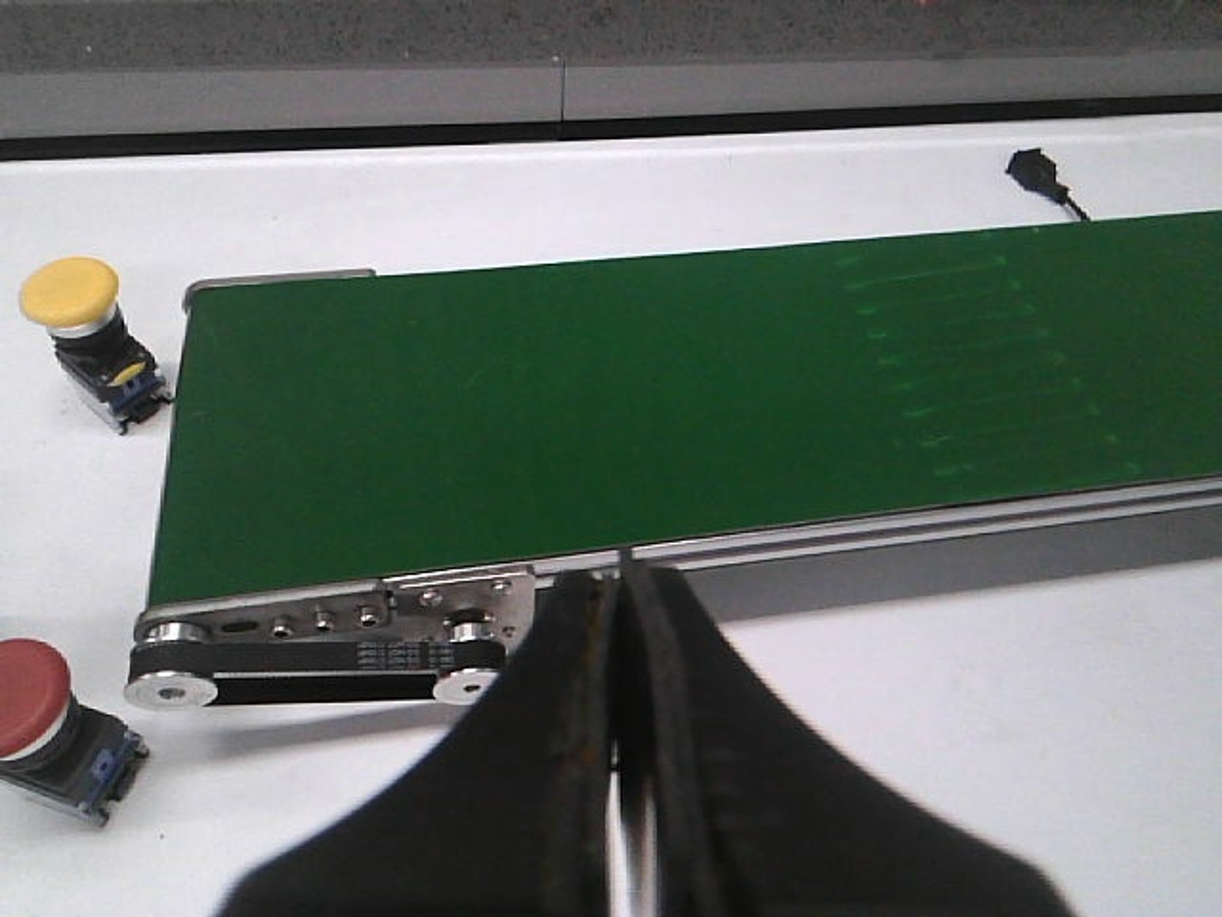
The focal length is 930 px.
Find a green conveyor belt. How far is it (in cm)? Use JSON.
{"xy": [426, 421], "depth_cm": 36.4}
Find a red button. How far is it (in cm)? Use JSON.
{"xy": [35, 682], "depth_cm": 28.8}
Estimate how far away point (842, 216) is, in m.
0.56
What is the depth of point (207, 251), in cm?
51.2
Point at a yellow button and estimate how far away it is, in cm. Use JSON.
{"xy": [73, 291], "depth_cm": 38.9}
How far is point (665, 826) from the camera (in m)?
0.07
